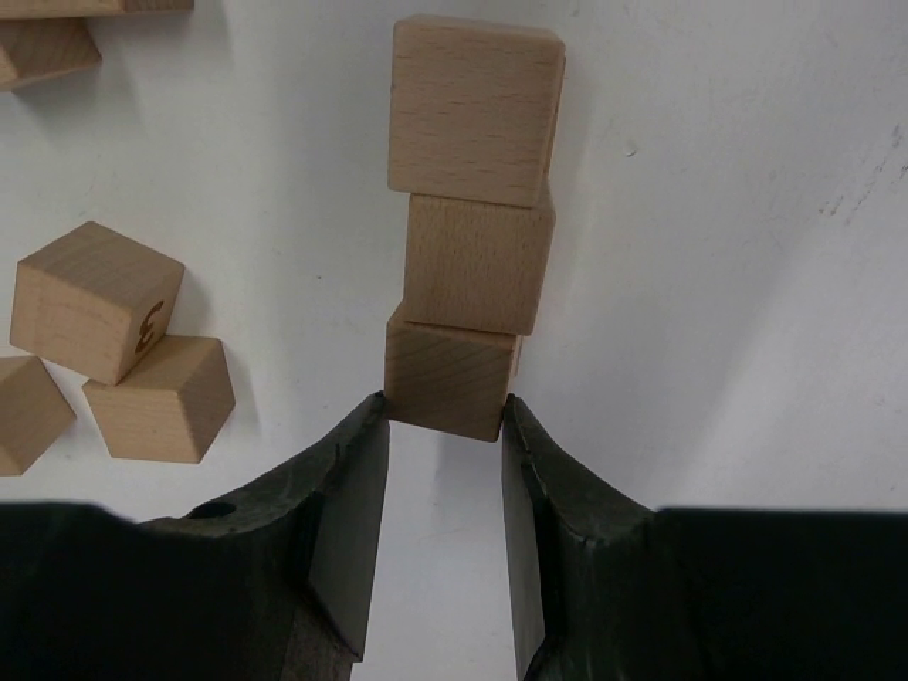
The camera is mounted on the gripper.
Prompt: Tell me: does a rightward step of the gripper take it toward the blank-faced block at <165, 414>?
[A] Yes [B] No
Response: [B] No

Prompt: The plain block at <477, 256> stays where it is. Does the blank-faced block at <165, 414> need to move up or down in the image to get there?
[A] up [B] down
Response: [A] up

Prompt: The blank-faced block at <165, 414> is fixed in place; which horizontal direction should the plain block at <477, 256> be shifted to reach it?
[A] right [B] left
Response: [B] left

